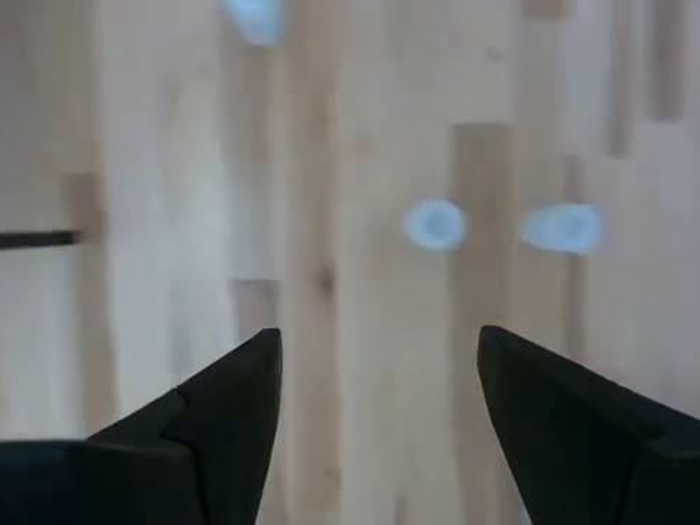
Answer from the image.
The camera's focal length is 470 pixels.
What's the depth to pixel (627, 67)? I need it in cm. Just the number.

36

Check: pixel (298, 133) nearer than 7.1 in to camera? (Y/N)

N

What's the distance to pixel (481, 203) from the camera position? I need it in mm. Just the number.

366

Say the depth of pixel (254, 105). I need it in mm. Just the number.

354

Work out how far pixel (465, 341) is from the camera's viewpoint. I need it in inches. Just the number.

15

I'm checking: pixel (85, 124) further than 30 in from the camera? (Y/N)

N

